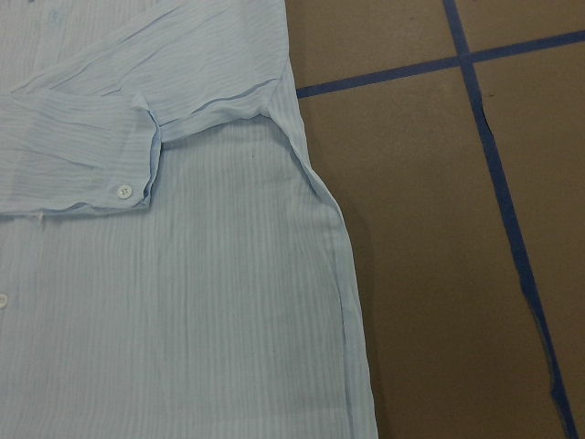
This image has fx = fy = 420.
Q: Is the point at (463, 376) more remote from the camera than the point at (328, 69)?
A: no
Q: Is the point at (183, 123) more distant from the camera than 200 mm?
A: yes
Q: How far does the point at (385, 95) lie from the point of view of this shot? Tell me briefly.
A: I'd estimate 351 mm.
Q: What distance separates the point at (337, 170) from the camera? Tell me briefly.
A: Estimated at 339 mm.
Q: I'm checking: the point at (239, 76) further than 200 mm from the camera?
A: yes
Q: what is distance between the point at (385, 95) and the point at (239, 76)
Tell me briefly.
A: That's roughly 129 mm.
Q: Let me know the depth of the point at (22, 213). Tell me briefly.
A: About 373 mm.
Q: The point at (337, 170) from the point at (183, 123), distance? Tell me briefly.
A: About 144 mm apart.
